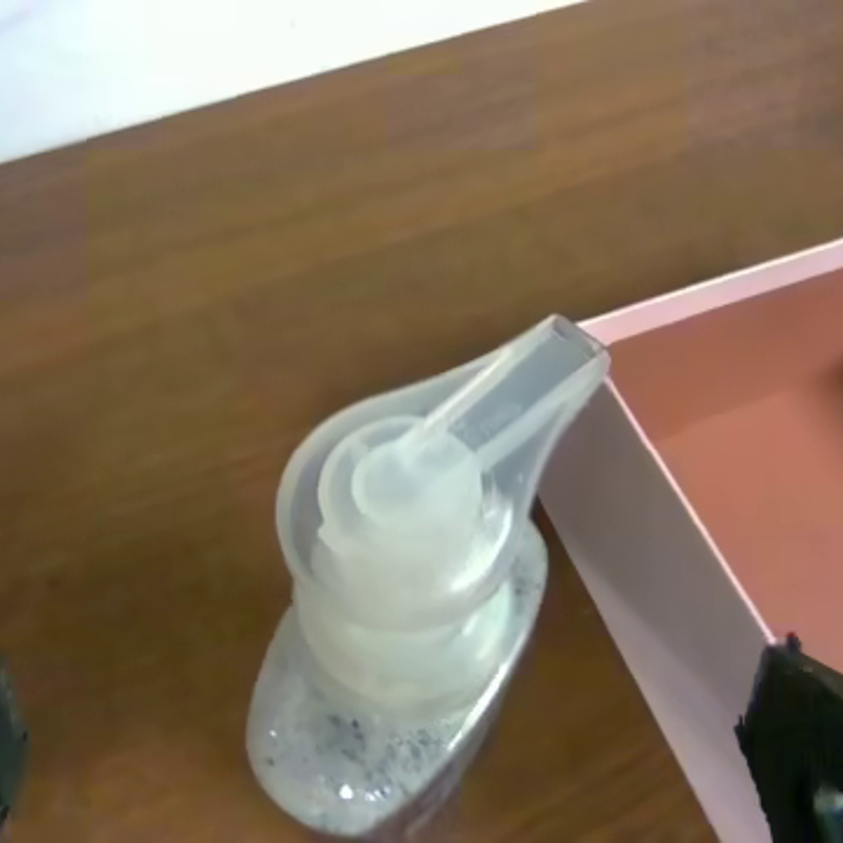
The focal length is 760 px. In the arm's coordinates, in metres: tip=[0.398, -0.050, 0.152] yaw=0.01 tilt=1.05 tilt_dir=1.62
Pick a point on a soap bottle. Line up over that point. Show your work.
Soap bottle: at (399, 539)
Going straight down, the gripper lands at: (405, 779)
Gap right in the picture ≈ 0.002 m
Gap up in the picture ≈ 0.024 m
Picture right, in the arm's axes = (cos(yaw), sin(yaw)) = (cos(0.01), sin(0.01)) = (1.000, 0.010)
Picture up, in the arm's axes = (-sin(yaw), cos(yaw)) = (-0.010, 1.000)
Move = gap right × picture right + gap up × picture up = 0.002 × (1.000, 0.010) + 0.024 × (-0.010, 1.000) = (0.002, 0.024) m
Target = tip + move = (0.398, -0.050) + (0.002, 0.024) = (0.400, -0.026) m
Distance to move = √(0.002² + 0.024²) = 0.024 m
Lined up before the move (within 0.02 m)? 0.024 ≥ 0.02, so no
